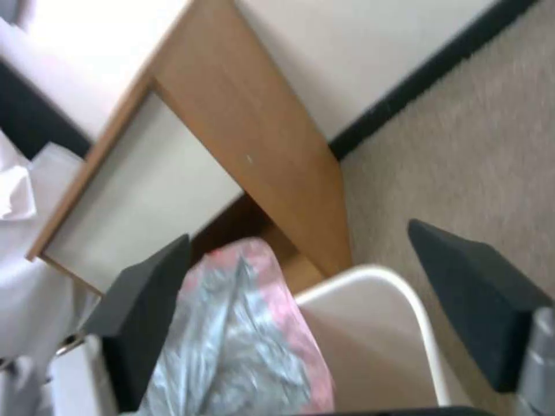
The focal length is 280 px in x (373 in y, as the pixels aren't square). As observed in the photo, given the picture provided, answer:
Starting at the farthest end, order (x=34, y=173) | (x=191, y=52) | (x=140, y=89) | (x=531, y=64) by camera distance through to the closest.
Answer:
1. (x=34, y=173)
2. (x=531, y=64)
3. (x=191, y=52)
4. (x=140, y=89)

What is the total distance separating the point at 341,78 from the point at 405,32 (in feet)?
0.49

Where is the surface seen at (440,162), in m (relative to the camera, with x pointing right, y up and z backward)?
(0.322, 0.070, -0.554)

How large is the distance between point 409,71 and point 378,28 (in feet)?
0.37

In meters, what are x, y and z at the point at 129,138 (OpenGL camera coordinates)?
(-0.187, 0.067, -0.355)

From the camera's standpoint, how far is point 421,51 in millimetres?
626

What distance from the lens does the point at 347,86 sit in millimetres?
677

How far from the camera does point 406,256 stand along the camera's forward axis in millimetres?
519

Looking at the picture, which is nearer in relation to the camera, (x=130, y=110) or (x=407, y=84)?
(x=130, y=110)

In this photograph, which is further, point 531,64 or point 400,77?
point 400,77

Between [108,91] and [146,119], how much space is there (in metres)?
0.46

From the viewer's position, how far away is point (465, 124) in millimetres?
551

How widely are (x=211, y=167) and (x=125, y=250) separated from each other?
0.719 feet

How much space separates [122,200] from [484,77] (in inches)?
27.45

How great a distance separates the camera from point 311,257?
0.48 meters

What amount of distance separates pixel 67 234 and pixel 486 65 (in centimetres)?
83.0

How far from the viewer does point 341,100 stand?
69.8 cm

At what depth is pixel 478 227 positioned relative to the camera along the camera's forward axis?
45.6 centimetres

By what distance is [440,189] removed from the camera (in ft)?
1.74

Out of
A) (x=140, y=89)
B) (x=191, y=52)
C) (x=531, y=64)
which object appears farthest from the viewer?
(x=531, y=64)

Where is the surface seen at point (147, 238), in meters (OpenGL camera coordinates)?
(-0.212, -0.036, -0.460)

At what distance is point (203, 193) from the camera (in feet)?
1.33

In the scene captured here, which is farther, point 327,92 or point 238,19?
point 327,92
